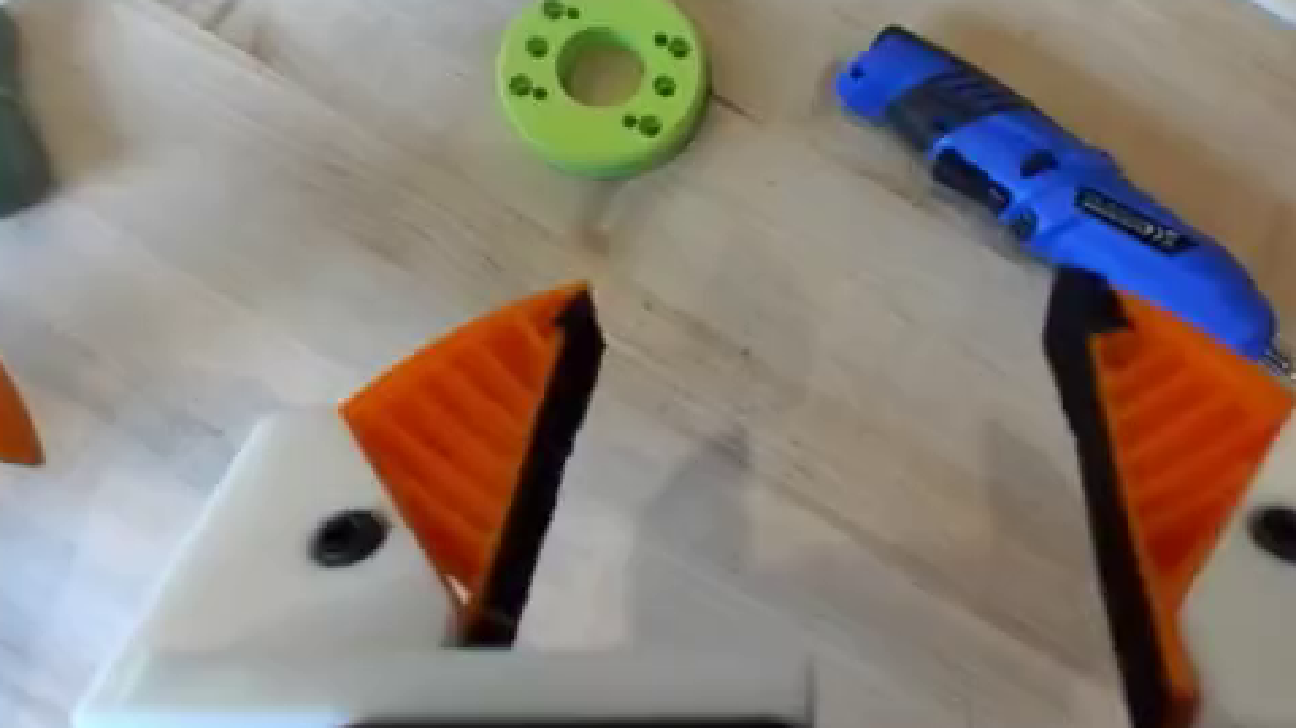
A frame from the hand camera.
width of the screwdriver located at x=1067, y=198 in scene ... 51 mm
depth at the screwdriver located at x=1067, y=198 ... 403 mm
